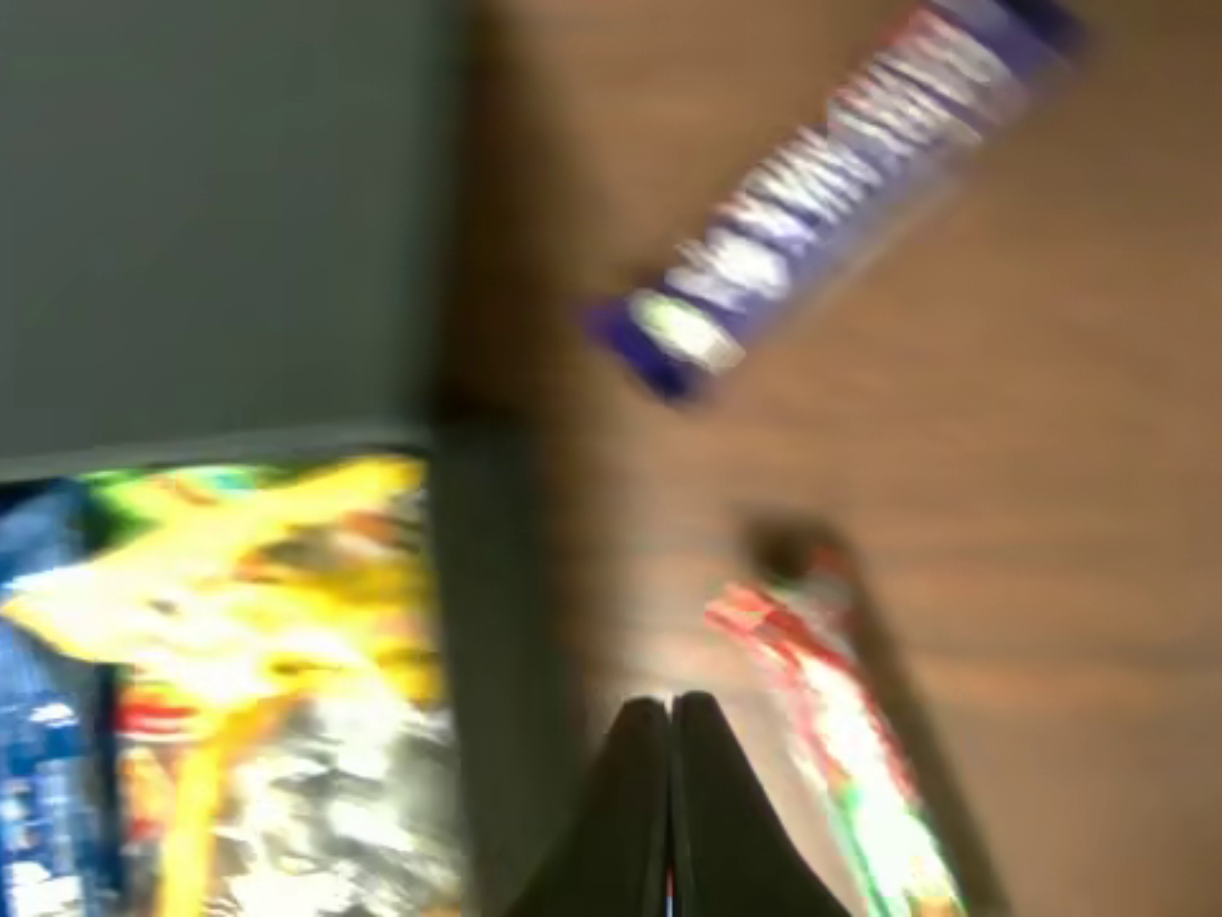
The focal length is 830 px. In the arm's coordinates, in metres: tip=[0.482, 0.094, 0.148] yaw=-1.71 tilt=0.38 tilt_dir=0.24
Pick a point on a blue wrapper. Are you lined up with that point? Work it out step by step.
Blue wrapper: at (29, 691)
Where the gripper would land: (736, 530)
Offset right in the picture ≈ -0.209 m
Offset up in the picture ≈ -0.050 m
Picture right, in the arm's axes = (cos(yaw), sin(yaw)) = (cos(-1.71), sin(-1.71)) = (-0.139, -0.990)
Picture up, in the arm's axes = (-sin(yaw), cos(yaw)) = (0.990, -0.139)
Move = offset right × picture right + offset up × picture up = -0.209 × (-0.139, -0.990) + (-0.050) × (0.990, -0.139) = (-0.020, 0.214) m
New position = tip + move = (0.482, 0.094) + (-0.020, 0.214) = (0.462, 0.308) m
Distance to move = √((-0.020)² + 0.214²) = 0.215 m
Lined up (within 0.02 m)? 0.215 ≥ 0.02, so no
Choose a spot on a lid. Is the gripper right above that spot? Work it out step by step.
Lid: at (146, 166)
Where the gripper would land: (736, 530)
Offset right in the picture ≈ -0.162 m
Offset up in the picture ≈ 0.104 m
Picture right, in the arm's axes = (cos(yaw), sin(yaw)) = (cos(-1.71), sin(-1.71)) = (-0.139, -0.990)
Picture up, in the arm's axes = (-sin(yaw), cos(yaw)) = (0.990, -0.139)
Move = offset right × picture right + offset up × picture up = -0.162 × (-0.139, -0.990) + 0.104 × (0.990, -0.139) = (0.125, 0.146) m
New position = tip + move = (0.482, 0.094) + (0.125, 0.146) = (0.607, 0.240) m
Distance to move = √(0.125² + 0.146²) = 0.192 m
Lined up (within 0.02 m)? 0.192 ≥ 0.02, so no
